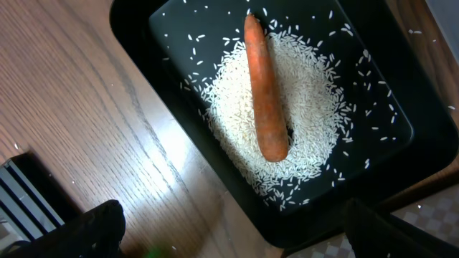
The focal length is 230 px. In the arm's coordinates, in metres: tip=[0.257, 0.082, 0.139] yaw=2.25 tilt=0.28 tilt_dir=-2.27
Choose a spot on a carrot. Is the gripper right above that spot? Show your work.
Carrot: at (270, 122)
Going straight down, the gripper lands at: (238, 136)
Offset right in the picture ≈ 0.029 m
Offset up in the picture ≈ 0.019 m
Picture right, in the arm's axes = (cos(yaw), sin(yaw)) = (cos(2.25), sin(2.25)) = (-0.628, 0.778)
Picture up, in the arm's axes = (-sin(yaw), cos(yaw)) = (-0.778, -0.628)
Move = offset right × picture right + offset up × picture up = 0.029 × (-0.628, 0.778) + 0.019 × (-0.778, -0.628) = (-0.033, 0.011) m
Target = tip + move = (0.257, 0.082) + (-0.033, 0.011) = (0.224, 0.093) m
Length of the move = √((-0.033)² + 0.011²) = 0.035 m
Lined up (within 0.02 m)? 0.035 ≥ 0.02, so no
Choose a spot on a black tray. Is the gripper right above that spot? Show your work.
Black tray: at (423, 129)
Going straight down, the gripper lands at: (238, 136)
Offset right in the picture ≈ 0.171 m
Offset up in the picture ≈ 0.013 m
Picture right, in the arm's axes = (cos(yaw), sin(yaw)) = (cos(2.25), sin(2.25)) = (-0.628, 0.778)
Picture up, in the arm's axes = (-sin(yaw), cos(yaw)) = (-0.778, -0.628)
Move = offset right × picture right + offset up × picture up = 0.171 × (-0.628, 0.778) + 0.013 × (-0.778, -0.628) = (-0.118, 0.125) m
Target = tip + move = (0.257, 0.082) + (-0.118, 0.125) = (0.139, 0.207) m
Length of the move = √((-0.118)² + 0.125²) = 0.172 m
Lined up (within 0.02 m)? 0.172 ≥ 0.02, so no
